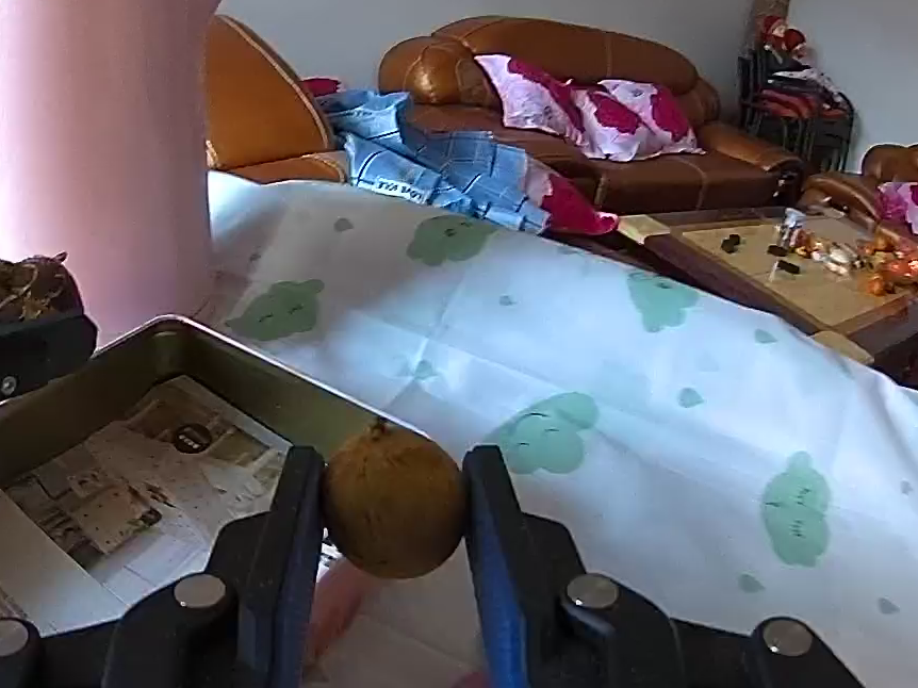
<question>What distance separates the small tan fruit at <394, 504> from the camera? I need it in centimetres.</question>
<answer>10.6 cm</answer>
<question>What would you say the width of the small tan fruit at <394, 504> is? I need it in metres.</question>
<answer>0.027 m</answer>
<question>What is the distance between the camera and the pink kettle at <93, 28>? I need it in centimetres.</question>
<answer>26.8 cm</answer>
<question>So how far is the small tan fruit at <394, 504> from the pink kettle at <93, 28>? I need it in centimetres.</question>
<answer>26.9 cm</answer>
